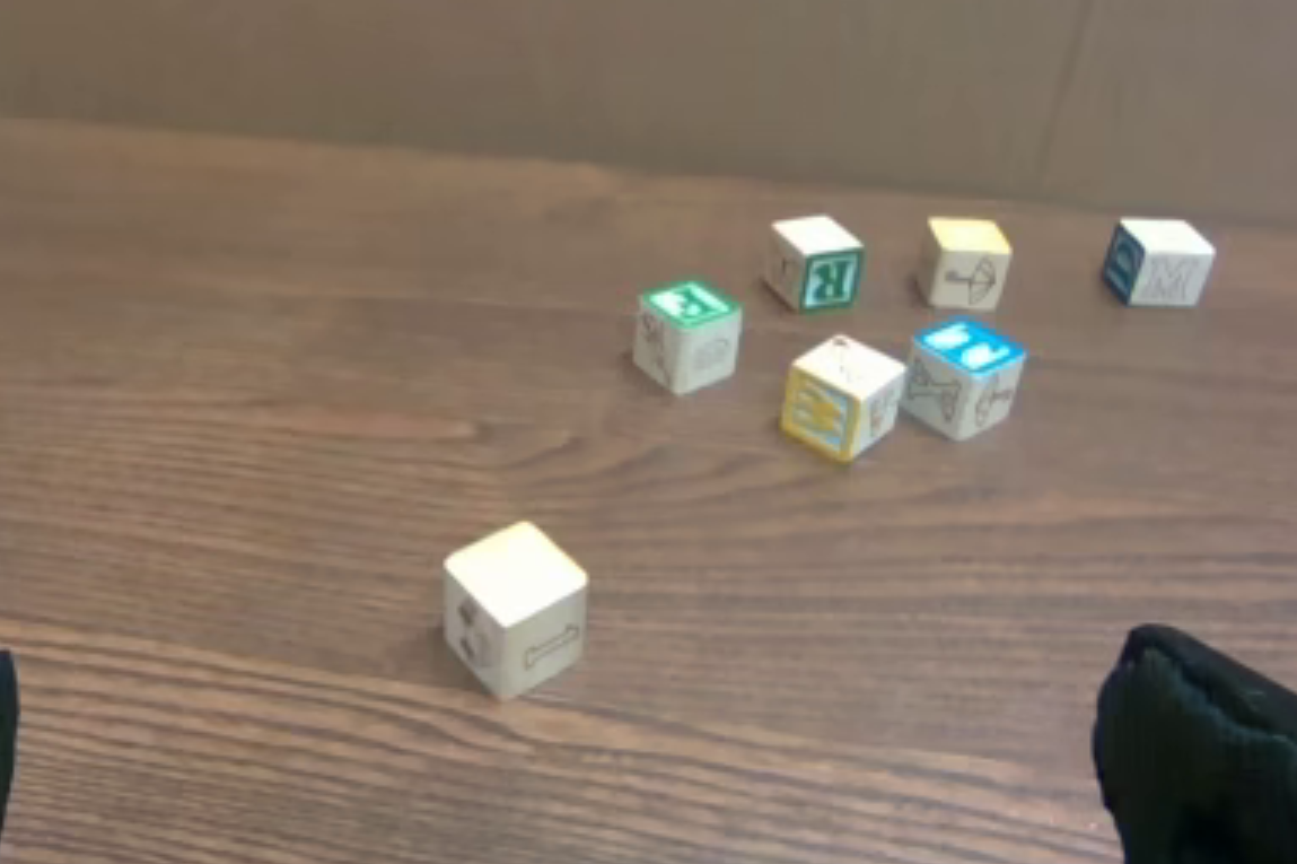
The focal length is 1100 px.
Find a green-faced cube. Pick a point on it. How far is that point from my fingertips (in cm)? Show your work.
Where the fingertips would meet: at (502, 689), depth ≈ 9.5 cm
Green-faced cube: at (685, 350), depth ≈ 41.7 cm
Ahead = object depth − fingertip depth = 41.7 − 9.5 = 32.2 cm
Right of the fingertips ≈ 6.6 cm
Down from the fingertips ≈ -1.5 cm
Straight-line distance = √(ahead² + right² + down²) = √(32.2² + 6.6² + (-1.5)²) = 32.9 cm
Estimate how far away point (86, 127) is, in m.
0.66
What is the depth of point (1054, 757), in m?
0.29
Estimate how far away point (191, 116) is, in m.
0.69
